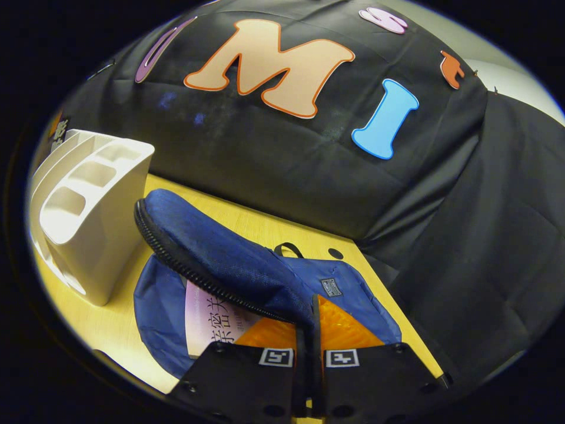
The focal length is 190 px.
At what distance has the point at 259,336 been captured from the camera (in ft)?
0.268

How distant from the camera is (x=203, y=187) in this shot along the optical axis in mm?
525

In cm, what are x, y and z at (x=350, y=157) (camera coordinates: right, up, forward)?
(18.7, 17.7, 49.0)

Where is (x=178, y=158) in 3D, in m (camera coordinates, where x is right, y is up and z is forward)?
(-0.305, 0.174, 0.466)

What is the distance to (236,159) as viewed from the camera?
0.482 meters

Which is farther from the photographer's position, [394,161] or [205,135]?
[394,161]

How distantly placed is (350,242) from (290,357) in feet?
2.136

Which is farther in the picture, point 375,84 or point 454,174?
point 454,174

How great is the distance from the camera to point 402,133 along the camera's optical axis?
0.450 m

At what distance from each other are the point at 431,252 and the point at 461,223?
20.8 cm

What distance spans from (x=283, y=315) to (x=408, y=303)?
918mm

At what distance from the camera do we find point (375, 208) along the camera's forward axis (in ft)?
1.930

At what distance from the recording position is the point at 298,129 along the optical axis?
17.41 inches

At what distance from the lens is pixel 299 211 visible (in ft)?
1.916

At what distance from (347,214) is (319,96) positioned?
421mm

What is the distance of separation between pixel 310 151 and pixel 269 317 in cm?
46.3

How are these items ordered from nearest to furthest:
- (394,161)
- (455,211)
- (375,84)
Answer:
(375,84) → (394,161) → (455,211)

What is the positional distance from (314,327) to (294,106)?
489 mm

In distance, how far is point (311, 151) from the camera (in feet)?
1.565

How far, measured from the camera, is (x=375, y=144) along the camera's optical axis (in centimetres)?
46.8

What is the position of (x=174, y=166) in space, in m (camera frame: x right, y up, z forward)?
(-0.325, 0.151, 0.479)

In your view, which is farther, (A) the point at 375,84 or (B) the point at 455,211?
(B) the point at 455,211

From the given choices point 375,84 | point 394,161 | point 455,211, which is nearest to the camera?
point 375,84
